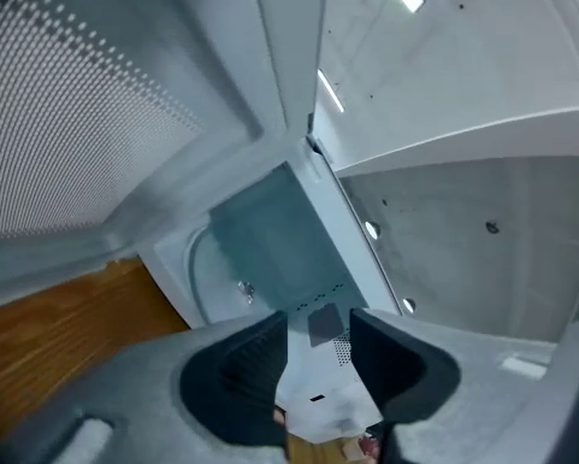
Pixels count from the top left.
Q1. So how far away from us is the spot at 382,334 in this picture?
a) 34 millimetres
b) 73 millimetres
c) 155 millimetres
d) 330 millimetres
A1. b

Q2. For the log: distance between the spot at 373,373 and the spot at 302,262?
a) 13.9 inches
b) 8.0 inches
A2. a

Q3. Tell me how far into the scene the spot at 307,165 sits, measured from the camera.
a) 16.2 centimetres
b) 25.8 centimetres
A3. a

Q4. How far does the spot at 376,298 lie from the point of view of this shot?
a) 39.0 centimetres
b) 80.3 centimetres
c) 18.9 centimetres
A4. c

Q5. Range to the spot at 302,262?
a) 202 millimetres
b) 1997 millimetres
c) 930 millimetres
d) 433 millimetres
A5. d

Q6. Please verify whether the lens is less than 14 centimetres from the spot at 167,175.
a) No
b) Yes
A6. b

